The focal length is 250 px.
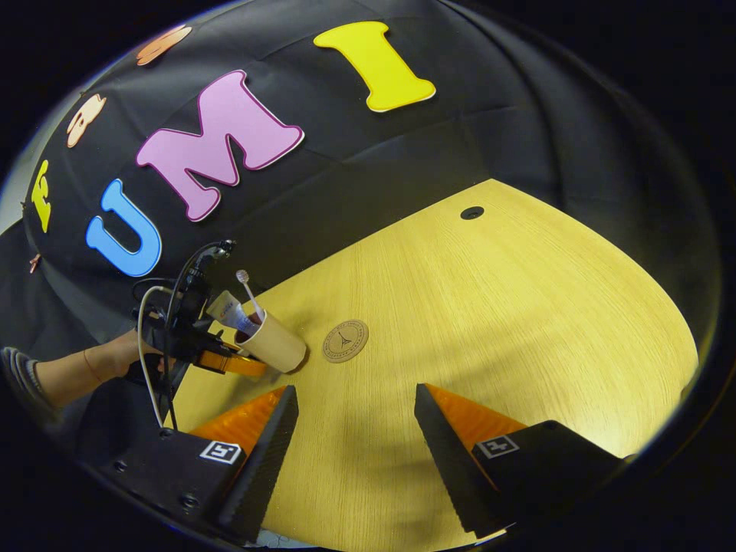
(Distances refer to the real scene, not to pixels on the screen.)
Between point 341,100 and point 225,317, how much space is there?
52.6 cm

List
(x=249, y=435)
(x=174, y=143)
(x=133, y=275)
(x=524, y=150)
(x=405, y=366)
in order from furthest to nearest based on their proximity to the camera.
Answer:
(x=133, y=275) → (x=524, y=150) → (x=174, y=143) → (x=405, y=366) → (x=249, y=435)

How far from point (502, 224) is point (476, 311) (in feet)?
0.72

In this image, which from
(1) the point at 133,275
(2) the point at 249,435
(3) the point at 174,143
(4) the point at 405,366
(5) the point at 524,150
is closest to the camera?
(2) the point at 249,435

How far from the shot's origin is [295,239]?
619 millimetres

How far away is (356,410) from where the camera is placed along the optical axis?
0.27m

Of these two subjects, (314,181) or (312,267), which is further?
(312,267)

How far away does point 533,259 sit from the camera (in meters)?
0.30

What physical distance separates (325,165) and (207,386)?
27.09 inches

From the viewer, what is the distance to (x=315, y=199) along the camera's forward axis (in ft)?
1.81

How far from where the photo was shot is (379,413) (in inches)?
9.81

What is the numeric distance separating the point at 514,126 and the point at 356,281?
0.62m

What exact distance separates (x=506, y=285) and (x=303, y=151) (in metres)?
0.48

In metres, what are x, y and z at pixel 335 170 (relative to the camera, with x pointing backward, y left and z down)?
(-0.509, 0.068, -0.270)

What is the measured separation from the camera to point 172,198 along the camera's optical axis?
0.44 meters

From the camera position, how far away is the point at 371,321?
0.39 m

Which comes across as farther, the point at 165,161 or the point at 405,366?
the point at 165,161

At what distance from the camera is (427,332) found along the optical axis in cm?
31.7

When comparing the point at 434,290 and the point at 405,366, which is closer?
the point at 405,366

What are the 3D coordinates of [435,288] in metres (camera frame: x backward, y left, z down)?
(-0.377, -0.105, 0.022)

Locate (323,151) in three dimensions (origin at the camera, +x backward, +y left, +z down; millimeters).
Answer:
(-472, 88, -309)

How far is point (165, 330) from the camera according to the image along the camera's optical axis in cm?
23.4

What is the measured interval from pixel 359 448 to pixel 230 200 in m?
0.60
